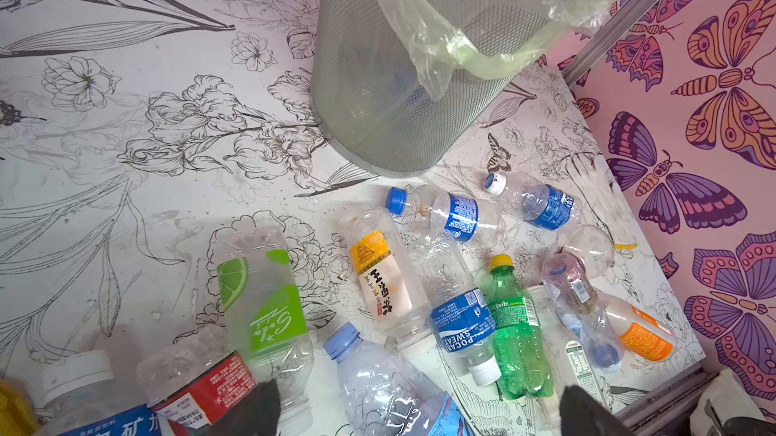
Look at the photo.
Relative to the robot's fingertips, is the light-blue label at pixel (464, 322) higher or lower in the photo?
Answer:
The light-blue label at pixel (464, 322) is higher in the photo.
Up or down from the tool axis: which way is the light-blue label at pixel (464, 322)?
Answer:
Move the gripper down.
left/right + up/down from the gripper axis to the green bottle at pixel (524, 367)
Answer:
Move 11.4 centimetres right and 18.9 centimetres down.
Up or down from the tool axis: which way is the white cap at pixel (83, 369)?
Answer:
The gripper should go down.
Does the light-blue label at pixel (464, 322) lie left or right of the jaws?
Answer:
Right, that's it.
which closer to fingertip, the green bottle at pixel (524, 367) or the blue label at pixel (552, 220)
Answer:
I'd say the green bottle.
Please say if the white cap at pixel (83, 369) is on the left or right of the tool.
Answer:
Looks like left.
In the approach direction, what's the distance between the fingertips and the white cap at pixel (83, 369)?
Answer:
Around 7.5 centimetres to go.
